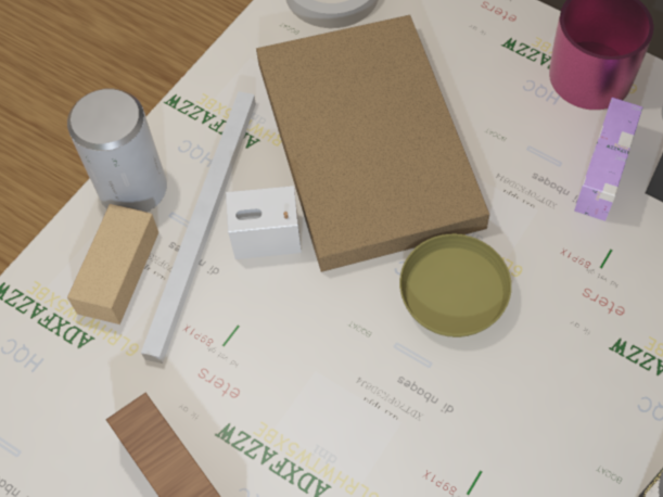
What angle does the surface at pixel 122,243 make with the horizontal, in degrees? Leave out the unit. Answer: 0
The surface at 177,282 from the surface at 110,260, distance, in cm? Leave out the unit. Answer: 6.2
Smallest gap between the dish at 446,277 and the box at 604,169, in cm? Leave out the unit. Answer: 9.8
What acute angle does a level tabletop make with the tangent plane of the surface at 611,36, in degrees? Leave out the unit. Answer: 88
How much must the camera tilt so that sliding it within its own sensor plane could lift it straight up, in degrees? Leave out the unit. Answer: 62
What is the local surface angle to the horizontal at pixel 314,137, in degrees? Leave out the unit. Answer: 0
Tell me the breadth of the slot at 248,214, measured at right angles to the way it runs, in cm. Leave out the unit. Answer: 1.1
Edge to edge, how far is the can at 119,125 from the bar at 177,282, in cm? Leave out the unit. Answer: 3.6
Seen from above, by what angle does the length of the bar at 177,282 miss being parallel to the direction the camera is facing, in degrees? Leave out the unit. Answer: 18
